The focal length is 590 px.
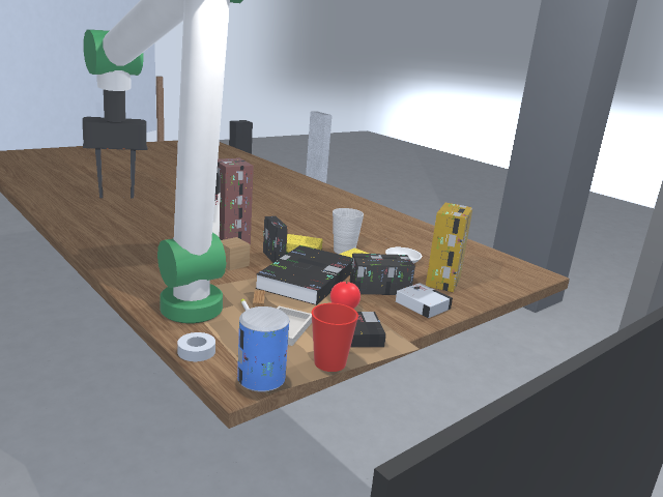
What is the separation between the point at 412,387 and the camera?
215.0cm

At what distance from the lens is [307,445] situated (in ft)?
5.930

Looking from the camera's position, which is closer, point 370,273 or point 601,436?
point 601,436

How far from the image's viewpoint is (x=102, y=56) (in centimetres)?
116.2

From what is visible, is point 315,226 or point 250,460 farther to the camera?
point 250,460

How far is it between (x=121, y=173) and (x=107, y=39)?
2.865 feet

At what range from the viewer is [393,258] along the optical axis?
4.118 feet

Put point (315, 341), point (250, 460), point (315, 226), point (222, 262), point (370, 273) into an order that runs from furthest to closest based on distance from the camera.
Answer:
point (250, 460) > point (315, 226) > point (370, 273) > point (222, 262) > point (315, 341)

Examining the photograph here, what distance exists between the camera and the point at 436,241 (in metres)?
1.259

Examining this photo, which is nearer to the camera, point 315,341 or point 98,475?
point 315,341

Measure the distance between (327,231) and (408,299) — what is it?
46.1 centimetres

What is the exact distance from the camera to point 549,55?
255.4 cm

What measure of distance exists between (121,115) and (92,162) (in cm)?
89.2

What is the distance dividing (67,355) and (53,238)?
0.927 m

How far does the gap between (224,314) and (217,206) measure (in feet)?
1.013

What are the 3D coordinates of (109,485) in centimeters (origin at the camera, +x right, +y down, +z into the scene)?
(-60.2, 64.2, 159.3)

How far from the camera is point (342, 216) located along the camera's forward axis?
1391mm

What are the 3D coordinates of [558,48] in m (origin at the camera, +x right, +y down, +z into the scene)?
(0.974, -0.859, 2.517)

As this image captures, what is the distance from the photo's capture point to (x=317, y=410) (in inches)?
77.78

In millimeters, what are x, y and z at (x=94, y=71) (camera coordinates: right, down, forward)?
(-476, -355, 1182)

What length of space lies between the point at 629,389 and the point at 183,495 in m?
1.160

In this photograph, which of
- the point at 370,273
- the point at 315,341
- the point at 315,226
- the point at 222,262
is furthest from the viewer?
the point at 315,226

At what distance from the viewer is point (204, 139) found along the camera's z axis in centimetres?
93.8
